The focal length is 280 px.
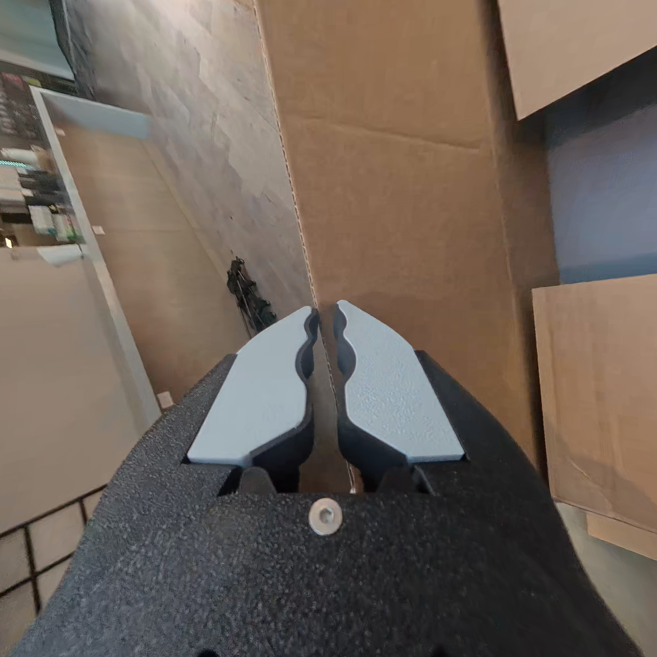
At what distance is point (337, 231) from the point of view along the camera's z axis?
14.9 cm

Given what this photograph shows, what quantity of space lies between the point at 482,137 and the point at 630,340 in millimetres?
185

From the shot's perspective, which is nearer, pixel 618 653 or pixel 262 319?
pixel 618 653

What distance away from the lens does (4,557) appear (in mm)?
2466

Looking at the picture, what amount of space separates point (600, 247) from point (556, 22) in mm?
269

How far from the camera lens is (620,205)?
12.87 inches

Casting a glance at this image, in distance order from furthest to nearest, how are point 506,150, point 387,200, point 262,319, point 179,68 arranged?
point 179,68 > point 262,319 > point 506,150 > point 387,200

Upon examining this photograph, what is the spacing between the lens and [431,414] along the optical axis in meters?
0.07

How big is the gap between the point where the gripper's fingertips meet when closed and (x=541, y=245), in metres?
0.28

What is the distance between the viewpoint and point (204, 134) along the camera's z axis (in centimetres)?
258.1

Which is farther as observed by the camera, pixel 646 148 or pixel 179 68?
pixel 179 68

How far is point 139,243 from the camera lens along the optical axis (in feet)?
8.61

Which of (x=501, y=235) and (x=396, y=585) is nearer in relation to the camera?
(x=396, y=585)

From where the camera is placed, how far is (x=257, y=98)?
1.90 m

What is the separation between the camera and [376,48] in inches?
6.32

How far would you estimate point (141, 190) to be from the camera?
3115 millimetres

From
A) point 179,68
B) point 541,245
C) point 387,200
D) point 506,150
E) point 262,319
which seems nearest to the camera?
point 387,200

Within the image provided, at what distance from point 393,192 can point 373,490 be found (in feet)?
0.55

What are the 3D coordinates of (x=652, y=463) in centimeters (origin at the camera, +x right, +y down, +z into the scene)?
(23.8, 10.0, 20.3)

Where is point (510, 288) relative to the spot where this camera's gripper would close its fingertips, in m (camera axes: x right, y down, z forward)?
(0.159, -0.025, 0.095)

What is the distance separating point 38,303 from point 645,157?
5843 millimetres

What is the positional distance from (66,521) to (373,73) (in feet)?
13.94

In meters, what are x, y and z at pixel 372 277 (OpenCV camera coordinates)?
(0.026, -0.030, 0.160)

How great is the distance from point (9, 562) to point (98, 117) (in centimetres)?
481.2

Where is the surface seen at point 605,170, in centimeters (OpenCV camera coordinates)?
(33.0, -18.9, 32.9)

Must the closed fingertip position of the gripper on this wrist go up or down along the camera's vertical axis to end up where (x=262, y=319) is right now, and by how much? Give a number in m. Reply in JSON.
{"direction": "up", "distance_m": 0.069}

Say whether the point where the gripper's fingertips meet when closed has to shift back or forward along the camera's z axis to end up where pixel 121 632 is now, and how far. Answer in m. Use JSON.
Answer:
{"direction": "back", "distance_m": 0.106}
